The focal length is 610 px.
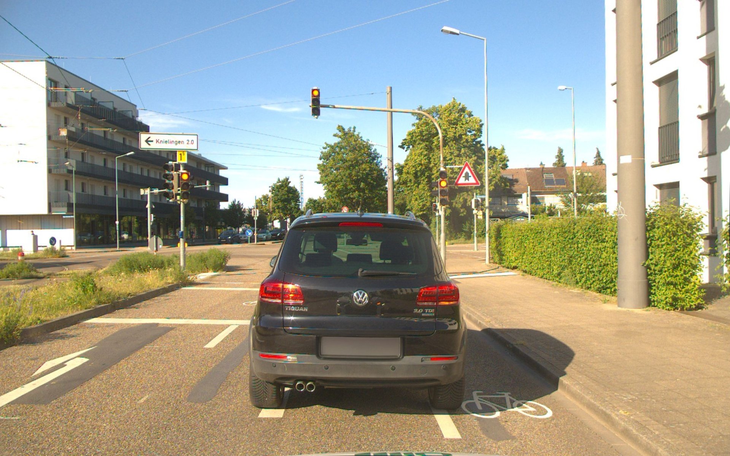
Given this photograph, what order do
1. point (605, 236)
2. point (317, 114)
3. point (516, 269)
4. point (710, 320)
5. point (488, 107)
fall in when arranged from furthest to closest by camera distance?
1. point (488, 107)
2. point (516, 269)
3. point (317, 114)
4. point (605, 236)
5. point (710, 320)

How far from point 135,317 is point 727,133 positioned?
13415 mm

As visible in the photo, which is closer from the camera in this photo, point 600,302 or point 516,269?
point 600,302

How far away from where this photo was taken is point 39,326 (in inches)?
347

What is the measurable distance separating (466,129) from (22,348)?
44.5 m

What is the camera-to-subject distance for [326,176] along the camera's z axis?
228 ft

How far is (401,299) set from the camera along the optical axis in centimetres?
464

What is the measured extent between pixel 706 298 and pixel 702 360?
17.2 feet

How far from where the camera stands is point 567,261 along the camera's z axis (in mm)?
14936

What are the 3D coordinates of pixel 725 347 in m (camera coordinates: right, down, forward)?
(4.11, 1.37, 7.13)

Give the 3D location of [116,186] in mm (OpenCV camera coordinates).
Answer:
(-28878, -4148, 69665)

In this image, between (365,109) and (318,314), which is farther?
(365,109)

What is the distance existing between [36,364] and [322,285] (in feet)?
13.6

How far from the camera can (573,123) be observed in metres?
31.6

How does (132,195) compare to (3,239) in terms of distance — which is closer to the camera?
(3,239)

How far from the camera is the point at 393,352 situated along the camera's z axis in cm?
466

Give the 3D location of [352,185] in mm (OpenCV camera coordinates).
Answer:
(-2078, -4102, 67438)

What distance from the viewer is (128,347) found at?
7.82m

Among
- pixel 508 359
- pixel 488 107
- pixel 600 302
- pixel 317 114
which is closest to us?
pixel 508 359

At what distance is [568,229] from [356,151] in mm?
53226

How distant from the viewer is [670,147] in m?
17.1

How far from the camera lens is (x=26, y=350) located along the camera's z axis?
754 centimetres

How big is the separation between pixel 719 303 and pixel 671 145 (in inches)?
305
